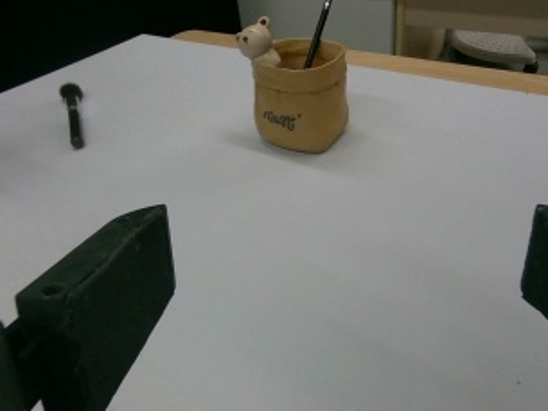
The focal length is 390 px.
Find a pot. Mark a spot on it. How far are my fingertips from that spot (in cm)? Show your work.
Where the fingertips would meet: pixel (342, 225), depth: about 11.2 cm
Pot: pixel (300, 92), depth: about 30.0 cm
Forward = object depth - fingertip depth = 30.0 - 11.2 = 18.8 cm
Right of the fingertips: about -1.7 cm
Down from the fingertips: about -8.9 cm
Straight-line distance = sqrt(forward^2 + right^2 + down^2) = sqrt(18.8^2 + (-1.7)^2 + (-8.9)^2) = 20.9 cm
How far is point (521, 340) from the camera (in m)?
0.20
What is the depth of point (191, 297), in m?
0.23
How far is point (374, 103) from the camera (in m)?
0.40
